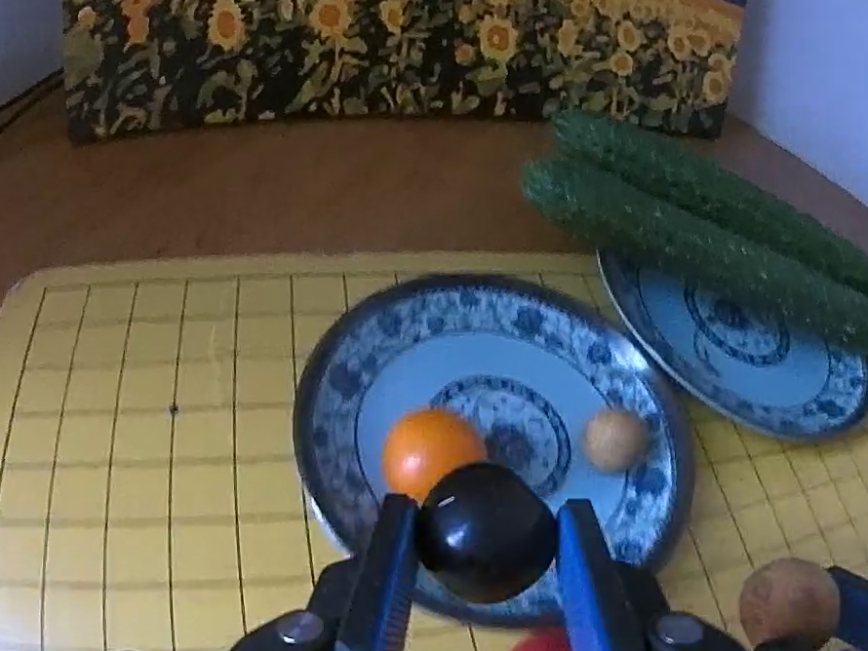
In reality, the black round fruit is 2.8 cm wide.
Going straight from the black round fruit at (481,543) to the yellow grid board at (115,475) covers 14.6 cm.
When the blue patterned plate and the black round fruit are compared by distance to the camera, the closer is the black round fruit.
